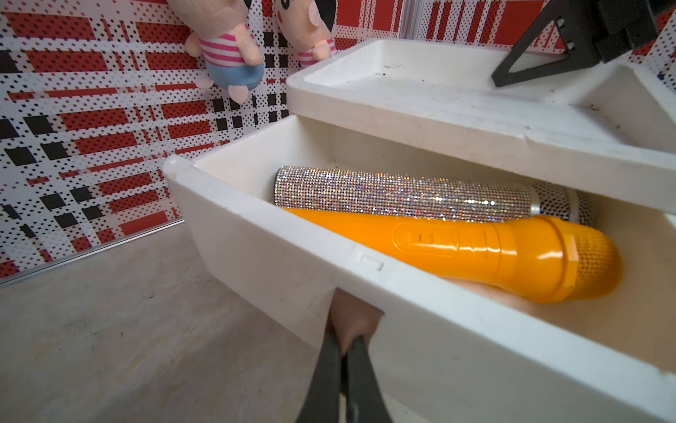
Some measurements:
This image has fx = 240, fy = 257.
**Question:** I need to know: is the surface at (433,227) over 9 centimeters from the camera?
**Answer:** yes

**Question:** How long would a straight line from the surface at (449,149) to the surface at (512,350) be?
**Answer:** around 12.5 centimeters

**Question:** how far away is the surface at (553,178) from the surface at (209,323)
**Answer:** around 36.1 centimeters

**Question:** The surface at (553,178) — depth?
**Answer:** around 14.6 centimeters

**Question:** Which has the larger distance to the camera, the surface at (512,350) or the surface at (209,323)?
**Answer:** the surface at (209,323)

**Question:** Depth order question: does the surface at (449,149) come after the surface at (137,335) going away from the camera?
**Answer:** no

